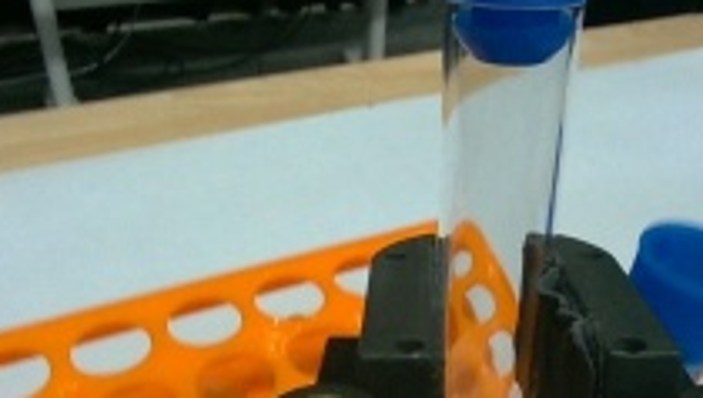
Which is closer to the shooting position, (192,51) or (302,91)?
(302,91)

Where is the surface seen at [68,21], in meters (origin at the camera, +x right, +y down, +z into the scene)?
(-0.749, -0.468, 2.077)

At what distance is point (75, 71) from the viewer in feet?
6.188

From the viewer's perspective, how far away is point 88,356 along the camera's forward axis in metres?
0.185

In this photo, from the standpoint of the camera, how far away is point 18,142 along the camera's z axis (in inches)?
15.45

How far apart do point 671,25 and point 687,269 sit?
584mm

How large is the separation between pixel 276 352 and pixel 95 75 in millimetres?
1882

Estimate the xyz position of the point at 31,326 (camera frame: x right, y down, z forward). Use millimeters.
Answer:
(-76, 31, 178)

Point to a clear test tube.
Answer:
(497,289)

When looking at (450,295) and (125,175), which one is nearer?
(450,295)

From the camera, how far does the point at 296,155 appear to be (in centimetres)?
35.4

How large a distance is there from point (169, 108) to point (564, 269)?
373 mm

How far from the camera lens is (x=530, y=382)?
0.080 m

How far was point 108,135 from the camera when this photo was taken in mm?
403

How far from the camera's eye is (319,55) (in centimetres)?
206.0

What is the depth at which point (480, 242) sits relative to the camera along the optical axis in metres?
0.072

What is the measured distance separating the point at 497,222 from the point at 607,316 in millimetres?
18
